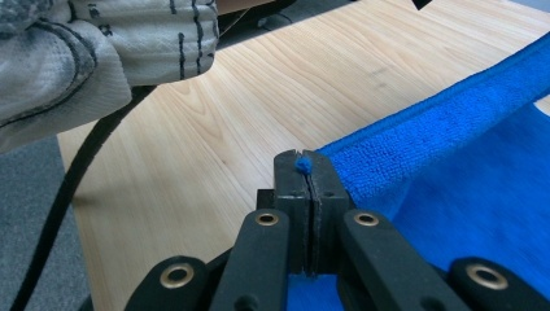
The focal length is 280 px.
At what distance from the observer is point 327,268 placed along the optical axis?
7.8cm

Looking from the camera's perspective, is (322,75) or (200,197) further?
(322,75)

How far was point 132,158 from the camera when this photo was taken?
0.804ft

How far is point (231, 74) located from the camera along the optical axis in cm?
32.0

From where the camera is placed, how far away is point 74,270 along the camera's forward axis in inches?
32.05

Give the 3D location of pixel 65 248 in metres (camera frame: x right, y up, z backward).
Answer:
(-0.640, -0.286, -0.857)

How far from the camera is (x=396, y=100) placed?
279mm

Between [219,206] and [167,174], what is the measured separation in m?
0.06

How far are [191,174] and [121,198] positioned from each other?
0.183 feet

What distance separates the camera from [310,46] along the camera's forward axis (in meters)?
0.35

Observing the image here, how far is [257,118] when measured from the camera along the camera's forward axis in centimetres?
27.2

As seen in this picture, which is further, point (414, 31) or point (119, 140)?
point (414, 31)

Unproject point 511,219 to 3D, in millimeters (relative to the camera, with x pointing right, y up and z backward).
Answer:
(164, -45, -193)

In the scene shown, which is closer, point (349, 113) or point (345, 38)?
point (349, 113)

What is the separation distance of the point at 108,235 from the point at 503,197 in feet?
0.94

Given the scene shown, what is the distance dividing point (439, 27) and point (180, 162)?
1.207 ft

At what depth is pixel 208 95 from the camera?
29.7 cm
